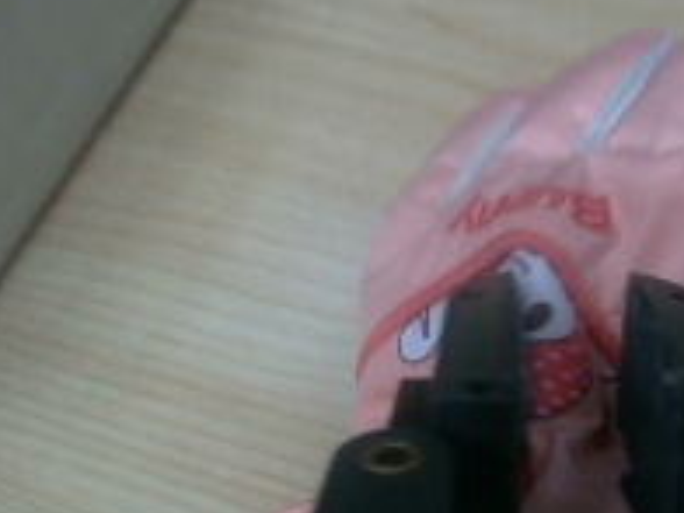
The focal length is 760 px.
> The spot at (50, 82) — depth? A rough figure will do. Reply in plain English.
That's 26 cm.
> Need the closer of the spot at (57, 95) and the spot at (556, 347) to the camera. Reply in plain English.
The spot at (556, 347), by the look of it.
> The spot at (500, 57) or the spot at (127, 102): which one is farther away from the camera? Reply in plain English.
The spot at (127, 102) lies farther out.
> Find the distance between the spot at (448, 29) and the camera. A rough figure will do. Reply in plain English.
About 26 cm from the camera.
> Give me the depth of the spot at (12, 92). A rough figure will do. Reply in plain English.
I'd estimate 25 cm.
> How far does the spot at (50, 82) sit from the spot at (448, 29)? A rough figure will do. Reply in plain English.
Around 13 cm.
